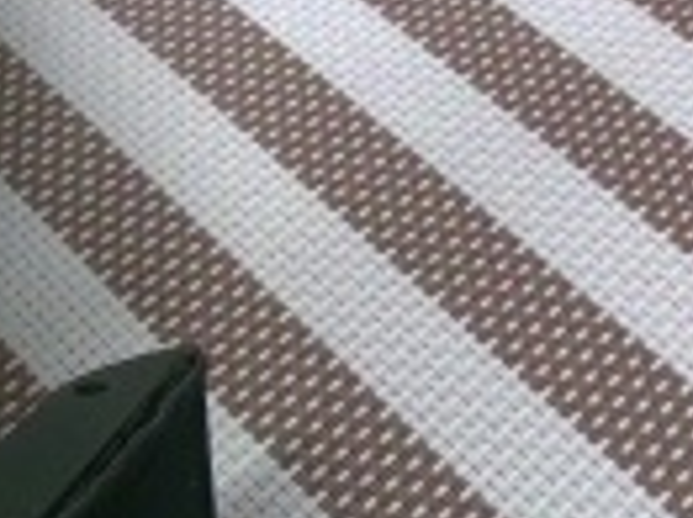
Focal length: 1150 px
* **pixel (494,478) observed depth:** 4.1 in
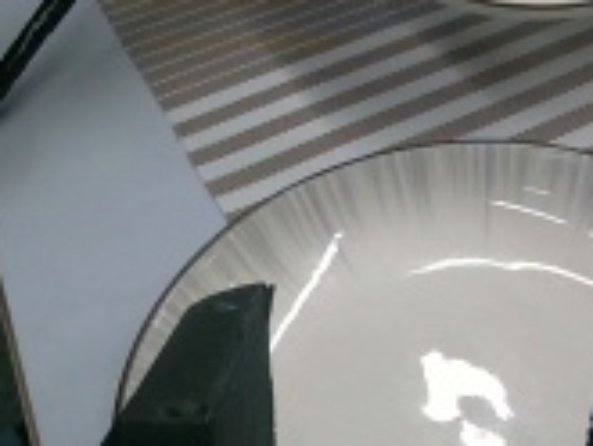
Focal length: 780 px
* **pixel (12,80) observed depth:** 15.3 in
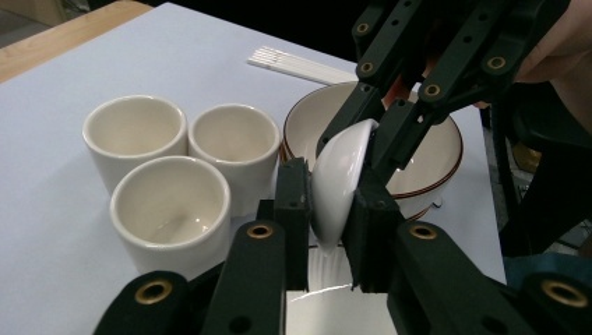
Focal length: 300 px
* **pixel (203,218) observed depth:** 8.6 in
